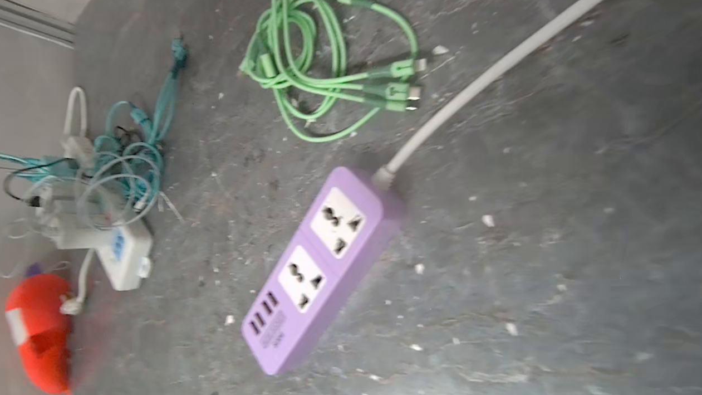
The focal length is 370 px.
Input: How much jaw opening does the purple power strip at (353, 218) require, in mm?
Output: 56
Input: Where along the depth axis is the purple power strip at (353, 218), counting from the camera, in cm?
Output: 24.4
